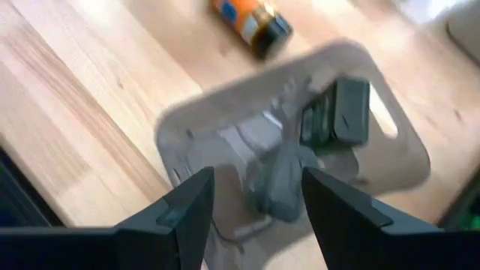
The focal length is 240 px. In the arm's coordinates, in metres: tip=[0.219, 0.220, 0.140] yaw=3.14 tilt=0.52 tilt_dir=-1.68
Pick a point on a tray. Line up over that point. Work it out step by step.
Tray: pixel (226, 142)
Where the gripper would land: (240, 172)
Error right in the picture ≈ -0.017 m
Error up in the picture ≈ 0.033 m
Picture right, in the arm's axes = (cos(yaw), sin(yaw)) = (cos(3.14), sin(3.14)) = (-1.000, 0.002)
Picture up, in the arm's axes = (-sin(yaw), cos(yaw)) = (-0.002, -1.000)
Move = error right * picture right + error up * picture up = -0.017 * (-1.000, 0.002) + 0.033 * (-0.002, -1.000) = (0.017, -0.033) m
Target = tip + move = (0.219, 0.220) + (0.017, -0.033) = (0.236, 0.187) m
Length of the move = sqrt(0.017^2 + (-0.033)^2) = 0.037 m
Lined up already (within 0.02 m)? 0.037 >= 0.02, so no
